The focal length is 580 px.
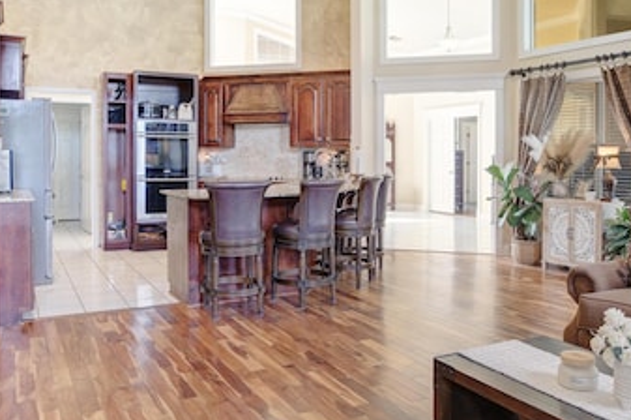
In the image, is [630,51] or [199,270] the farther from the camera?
[630,51]

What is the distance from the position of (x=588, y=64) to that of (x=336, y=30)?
10.0 ft

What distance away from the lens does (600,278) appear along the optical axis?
3648 millimetres

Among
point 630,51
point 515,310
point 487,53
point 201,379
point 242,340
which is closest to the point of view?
point 201,379

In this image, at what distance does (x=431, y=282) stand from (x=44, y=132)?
421cm

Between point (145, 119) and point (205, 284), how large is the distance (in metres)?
3.63

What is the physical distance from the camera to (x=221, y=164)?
325 inches

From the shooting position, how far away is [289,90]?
773cm

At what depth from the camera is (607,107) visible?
651cm

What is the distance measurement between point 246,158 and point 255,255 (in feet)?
12.1

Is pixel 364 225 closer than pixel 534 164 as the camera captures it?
Yes

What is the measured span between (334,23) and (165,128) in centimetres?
273

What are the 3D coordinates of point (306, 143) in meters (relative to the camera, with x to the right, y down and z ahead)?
(-0.13, -0.91, 7.80)

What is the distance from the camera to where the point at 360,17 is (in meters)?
6.89

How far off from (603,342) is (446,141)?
1083 cm

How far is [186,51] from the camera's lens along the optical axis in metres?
8.20

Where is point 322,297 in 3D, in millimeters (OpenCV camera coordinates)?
(59, 762, 5353)

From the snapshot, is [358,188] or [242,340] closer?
[242,340]

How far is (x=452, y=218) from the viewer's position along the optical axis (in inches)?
450

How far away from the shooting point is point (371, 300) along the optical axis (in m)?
5.22

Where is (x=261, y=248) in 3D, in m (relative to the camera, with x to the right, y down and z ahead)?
(-0.44, 0.29, 4.69)

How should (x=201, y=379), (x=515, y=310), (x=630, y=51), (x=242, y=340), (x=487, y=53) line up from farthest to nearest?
(x=487, y=53) → (x=630, y=51) → (x=515, y=310) → (x=242, y=340) → (x=201, y=379)

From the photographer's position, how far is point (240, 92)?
317 inches
